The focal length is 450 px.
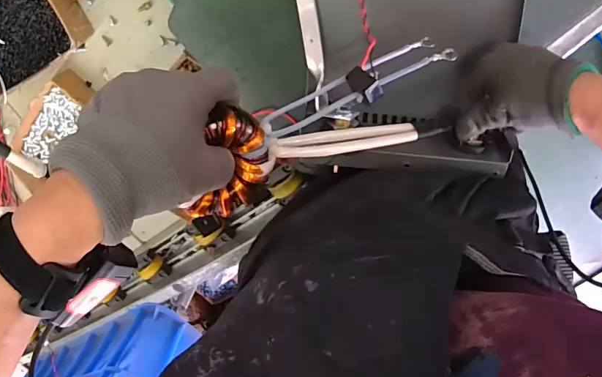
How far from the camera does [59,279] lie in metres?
0.214

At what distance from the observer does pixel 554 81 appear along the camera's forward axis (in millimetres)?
300

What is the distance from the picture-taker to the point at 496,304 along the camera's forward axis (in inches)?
8.01

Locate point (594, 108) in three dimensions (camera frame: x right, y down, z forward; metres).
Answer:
(0.222, -0.051, 0.282)

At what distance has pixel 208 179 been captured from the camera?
0.853 feet

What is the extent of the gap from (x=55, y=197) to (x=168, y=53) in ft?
1.234

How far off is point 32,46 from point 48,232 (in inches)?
19.20

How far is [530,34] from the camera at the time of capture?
1.236 feet

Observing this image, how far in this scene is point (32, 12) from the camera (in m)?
0.514

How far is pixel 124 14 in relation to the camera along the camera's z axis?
0.522 meters

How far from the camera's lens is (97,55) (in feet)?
1.814

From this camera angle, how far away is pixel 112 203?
0.214 m

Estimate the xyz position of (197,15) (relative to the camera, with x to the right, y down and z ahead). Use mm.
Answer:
(-103, -174, 422)

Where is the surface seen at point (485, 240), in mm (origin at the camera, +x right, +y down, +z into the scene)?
(128, 38, 293)
